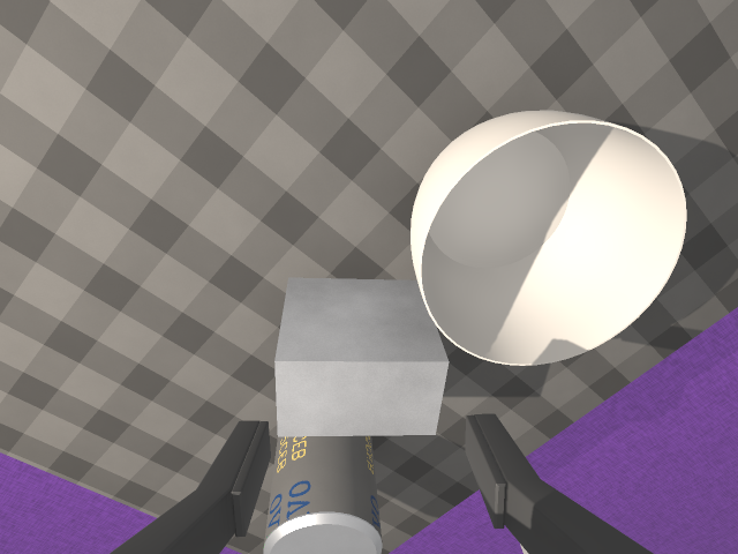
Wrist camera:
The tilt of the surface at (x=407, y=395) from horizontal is 0 degrees.
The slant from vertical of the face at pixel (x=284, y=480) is 0 degrees.
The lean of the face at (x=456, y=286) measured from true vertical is 19 degrees.
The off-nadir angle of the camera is 29 degrees.
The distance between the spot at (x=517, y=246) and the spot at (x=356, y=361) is 14.5 centimetres.
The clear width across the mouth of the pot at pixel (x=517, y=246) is 12.8 centimetres.
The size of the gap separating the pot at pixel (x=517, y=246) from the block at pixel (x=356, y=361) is 0.8 centimetres.
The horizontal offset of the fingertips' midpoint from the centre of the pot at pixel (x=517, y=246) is 9.7 centimetres.
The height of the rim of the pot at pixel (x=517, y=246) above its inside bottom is 8.3 centimetres.
